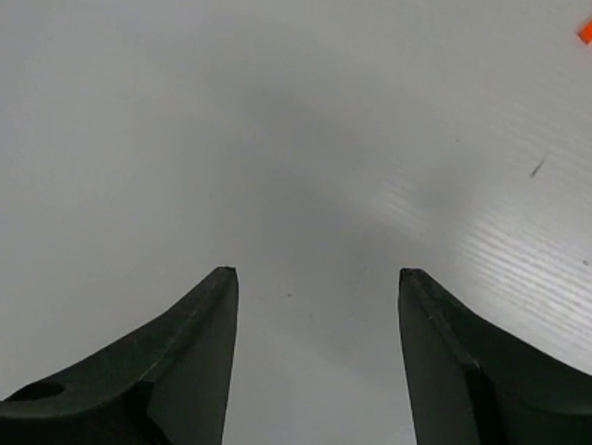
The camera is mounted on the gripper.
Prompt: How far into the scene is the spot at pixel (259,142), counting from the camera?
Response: 34.8 centimeters

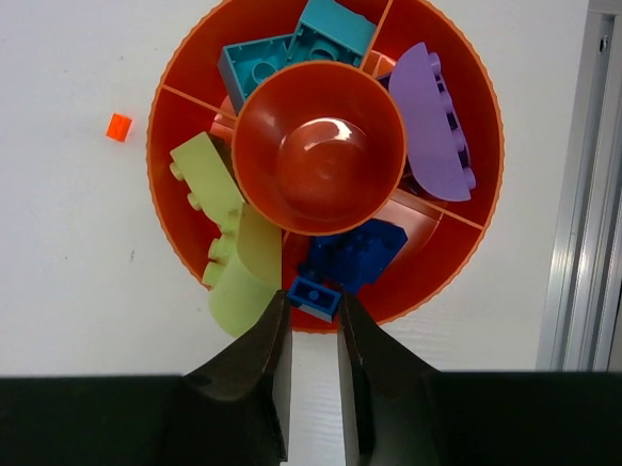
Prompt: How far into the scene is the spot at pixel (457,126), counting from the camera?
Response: 17.0 centimeters

